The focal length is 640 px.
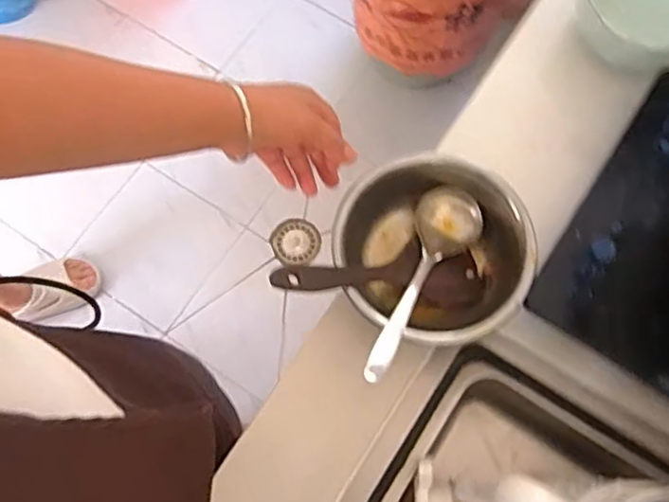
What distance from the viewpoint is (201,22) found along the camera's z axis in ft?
5.736

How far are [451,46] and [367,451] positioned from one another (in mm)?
1058

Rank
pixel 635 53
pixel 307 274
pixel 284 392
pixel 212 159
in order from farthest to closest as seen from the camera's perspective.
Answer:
pixel 212 159
pixel 635 53
pixel 284 392
pixel 307 274

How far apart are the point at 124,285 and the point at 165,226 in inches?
6.44

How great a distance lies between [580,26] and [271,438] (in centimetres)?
50.3

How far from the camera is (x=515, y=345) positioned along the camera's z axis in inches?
22.81

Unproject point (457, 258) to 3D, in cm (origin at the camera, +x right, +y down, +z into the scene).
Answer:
(11.3, 0.7, 59.2)

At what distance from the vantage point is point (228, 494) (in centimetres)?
54.2

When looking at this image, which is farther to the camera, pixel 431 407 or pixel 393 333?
pixel 431 407

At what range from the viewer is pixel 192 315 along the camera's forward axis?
4.782ft

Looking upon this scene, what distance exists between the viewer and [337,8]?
1783 mm

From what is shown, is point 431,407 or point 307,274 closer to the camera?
point 307,274

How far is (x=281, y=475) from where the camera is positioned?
0.546 m

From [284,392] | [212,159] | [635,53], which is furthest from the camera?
[212,159]

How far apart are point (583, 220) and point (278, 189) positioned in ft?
3.178

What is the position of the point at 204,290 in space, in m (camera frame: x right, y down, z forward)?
(-0.296, 0.089, 1.465)

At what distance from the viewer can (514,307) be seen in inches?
20.46

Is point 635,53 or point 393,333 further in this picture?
point 635,53

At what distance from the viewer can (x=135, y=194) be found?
1459 millimetres

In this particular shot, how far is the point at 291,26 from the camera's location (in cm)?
177.1

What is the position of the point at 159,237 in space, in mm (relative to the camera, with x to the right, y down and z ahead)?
(-401, -32, 1480)

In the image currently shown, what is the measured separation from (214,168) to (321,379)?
970 mm

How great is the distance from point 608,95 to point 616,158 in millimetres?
89
